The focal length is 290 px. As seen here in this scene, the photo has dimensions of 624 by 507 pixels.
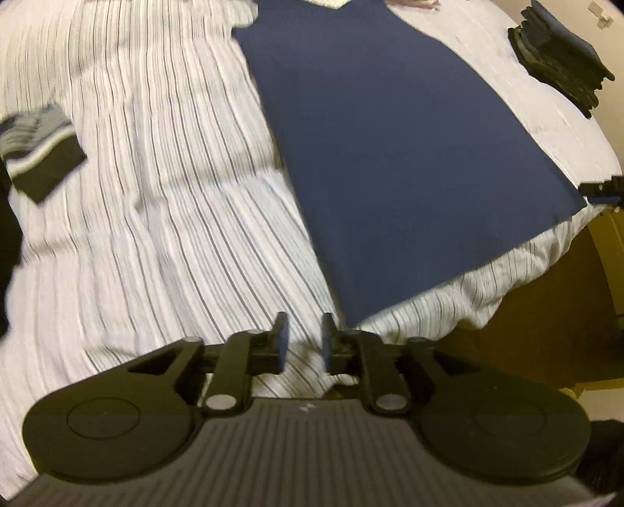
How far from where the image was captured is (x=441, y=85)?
13.78 inches

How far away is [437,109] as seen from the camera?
1.080 feet

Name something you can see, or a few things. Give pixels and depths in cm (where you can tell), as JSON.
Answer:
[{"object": "brown floor", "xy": [546, 312]}, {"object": "folded striped garment", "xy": [39, 155]}, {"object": "striped bed cover", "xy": [163, 218], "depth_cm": 25.5}]

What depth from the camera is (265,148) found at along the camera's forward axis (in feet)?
0.95

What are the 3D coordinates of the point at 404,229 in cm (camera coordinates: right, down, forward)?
(9.1, -2.3, 26.6)

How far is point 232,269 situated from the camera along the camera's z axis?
239 millimetres

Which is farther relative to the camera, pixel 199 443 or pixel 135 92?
pixel 135 92

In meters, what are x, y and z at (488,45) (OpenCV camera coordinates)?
(0.434, -0.503, 0.472)

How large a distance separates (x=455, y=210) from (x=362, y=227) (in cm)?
11.3

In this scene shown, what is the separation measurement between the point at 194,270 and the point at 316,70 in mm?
281

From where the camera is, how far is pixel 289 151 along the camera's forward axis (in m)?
0.28

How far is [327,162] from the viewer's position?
0.910 feet

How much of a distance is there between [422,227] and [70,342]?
34.6 centimetres

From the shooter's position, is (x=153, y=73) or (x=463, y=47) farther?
(x=463, y=47)

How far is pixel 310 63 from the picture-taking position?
0.32 meters

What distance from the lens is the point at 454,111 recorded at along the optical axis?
0.34 m

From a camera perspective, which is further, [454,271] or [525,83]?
[525,83]

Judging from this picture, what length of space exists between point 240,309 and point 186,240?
81mm
